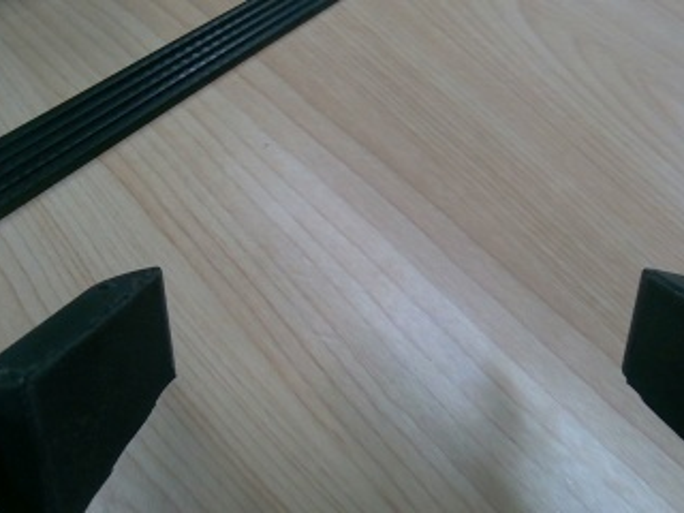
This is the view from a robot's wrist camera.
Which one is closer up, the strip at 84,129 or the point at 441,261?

It's the point at 441,261.

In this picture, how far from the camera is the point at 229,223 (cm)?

That's 16.0 centimetres.

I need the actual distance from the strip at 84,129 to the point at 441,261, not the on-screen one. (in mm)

Roughly 141 millimetres in a straight line.

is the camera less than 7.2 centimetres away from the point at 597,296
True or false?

False

